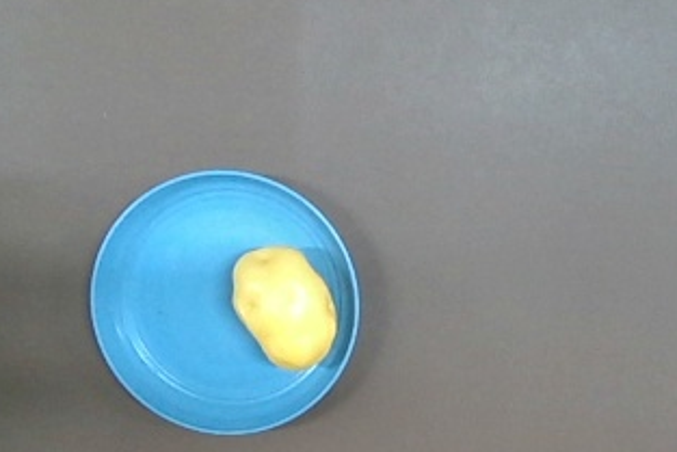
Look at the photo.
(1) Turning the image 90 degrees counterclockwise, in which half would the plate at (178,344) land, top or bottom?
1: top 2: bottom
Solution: 2
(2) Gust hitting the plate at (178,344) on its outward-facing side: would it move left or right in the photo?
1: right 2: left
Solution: 1
